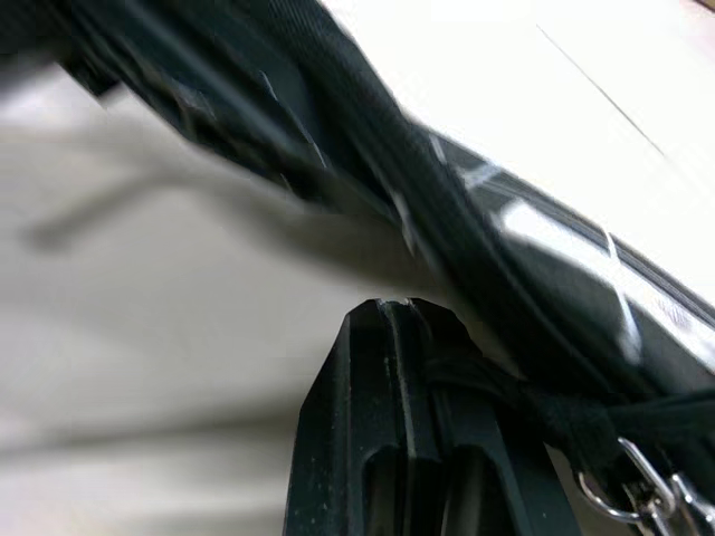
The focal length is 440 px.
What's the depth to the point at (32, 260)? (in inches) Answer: 4.9in
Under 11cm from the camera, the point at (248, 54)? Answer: yep
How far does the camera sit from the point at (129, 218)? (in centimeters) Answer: 13.6cm
